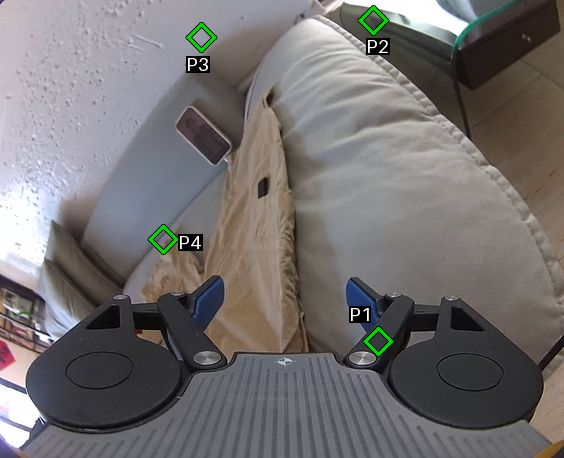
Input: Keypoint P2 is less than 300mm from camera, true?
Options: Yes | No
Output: No
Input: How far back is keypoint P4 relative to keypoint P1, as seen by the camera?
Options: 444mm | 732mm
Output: 732mm
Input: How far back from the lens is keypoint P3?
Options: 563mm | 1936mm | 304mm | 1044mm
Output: 563mm
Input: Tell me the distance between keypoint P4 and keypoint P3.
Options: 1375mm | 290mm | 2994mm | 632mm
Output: 632mm
